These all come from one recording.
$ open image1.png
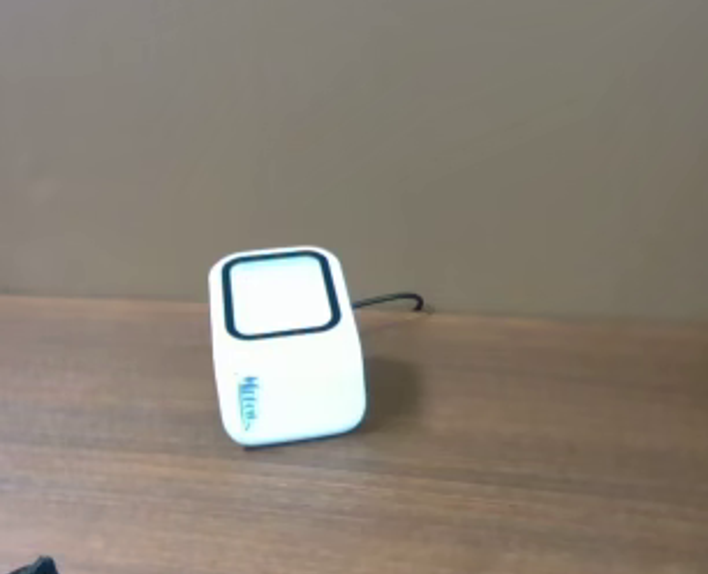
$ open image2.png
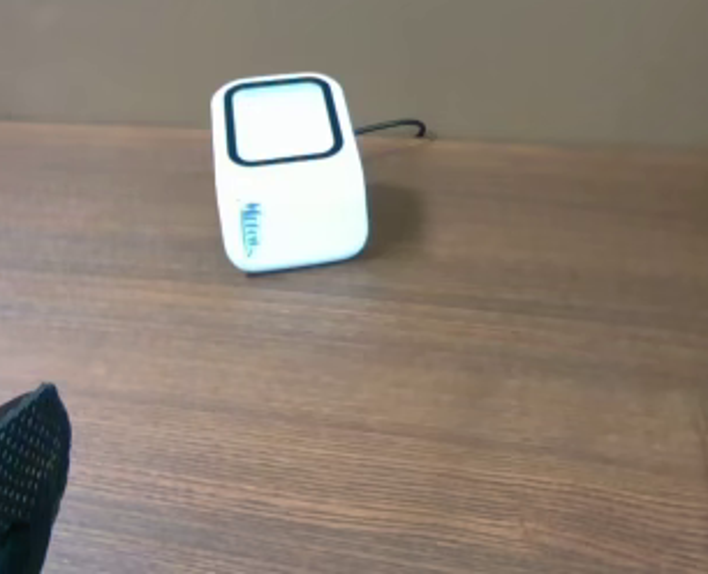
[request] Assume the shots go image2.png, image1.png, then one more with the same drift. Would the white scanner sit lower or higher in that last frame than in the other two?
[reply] Lower.
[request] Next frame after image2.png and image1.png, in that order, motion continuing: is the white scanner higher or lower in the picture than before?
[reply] Lower.
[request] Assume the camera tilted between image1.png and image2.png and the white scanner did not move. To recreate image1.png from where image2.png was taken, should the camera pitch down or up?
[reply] Up.
